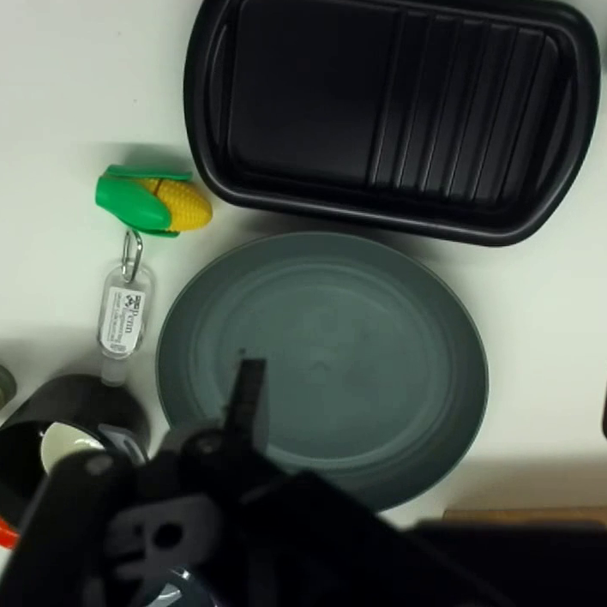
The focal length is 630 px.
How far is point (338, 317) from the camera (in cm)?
48.9
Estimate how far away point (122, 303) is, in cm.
48.4
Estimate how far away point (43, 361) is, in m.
0.532
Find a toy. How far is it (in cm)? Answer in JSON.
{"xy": [152, 198], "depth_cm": 42.6}
